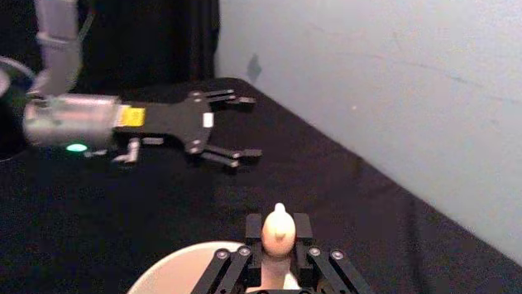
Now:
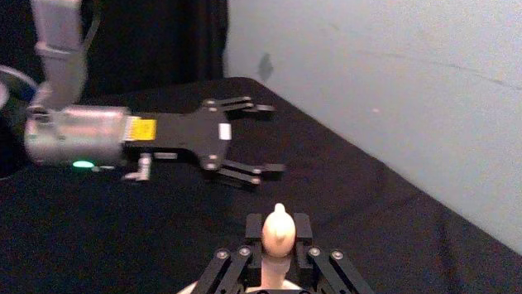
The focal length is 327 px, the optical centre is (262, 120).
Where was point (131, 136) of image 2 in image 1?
[121, 122]
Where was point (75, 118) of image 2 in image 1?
[70, 105]
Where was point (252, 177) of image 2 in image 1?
[232, 161]
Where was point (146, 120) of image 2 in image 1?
[135, 108]
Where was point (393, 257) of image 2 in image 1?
[362, 240]
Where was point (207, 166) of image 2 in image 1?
[190, 150]
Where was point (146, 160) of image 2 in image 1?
[135, 144]
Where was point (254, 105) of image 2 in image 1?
[236, 97]
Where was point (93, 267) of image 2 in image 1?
[83, 244]
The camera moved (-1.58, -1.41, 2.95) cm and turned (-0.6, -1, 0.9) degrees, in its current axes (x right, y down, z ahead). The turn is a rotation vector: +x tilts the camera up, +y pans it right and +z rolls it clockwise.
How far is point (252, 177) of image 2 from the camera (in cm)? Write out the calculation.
In image 1: (232, 161)
Lens distortion: small
Without the rotation = (232, 161) rotated by (0.6, 1, -0.9) degrees = (238, 158)
Parallax in y = 158 - 177 = -19 px
Pixels from centre = 158 - 120 = 38 px
Depth = (focal length · move down - pixels from centre · move ahead) / parallax = (327 · (-1.41) - 38 · 2.95) / (-19) = (-461.07 - 112.1) / (-19) = -573.17 / (-19) = 30.2 cm
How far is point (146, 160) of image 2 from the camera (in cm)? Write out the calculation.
In image 1: (135, 144)
Lens distortion: small
Without the rotation = (135, 144) rotated by (0.6, 1, -0.9) degrees = (142, 142)
Parallax in y = 142 - 160 = -18 px
Pixels from centre = 142 - 120 = 22 px
Depth = (focal length · move down - pixels from centre · move ahead) / parallax = (327 · (-1.41) - 22 · 2.95) / (-18) = (-461.07 - 64.9) / (-18) = -525.97 / (-18) = 29.2 cm
